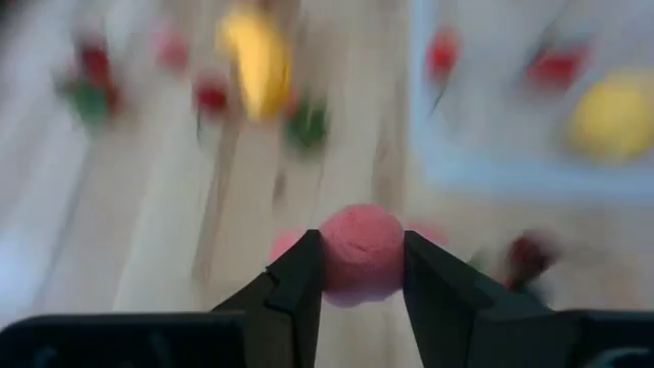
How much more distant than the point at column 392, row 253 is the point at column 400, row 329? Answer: 3.6 inches
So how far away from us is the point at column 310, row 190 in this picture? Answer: 8.9 inches
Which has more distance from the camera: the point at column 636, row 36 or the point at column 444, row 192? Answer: the point at column 636, row 36
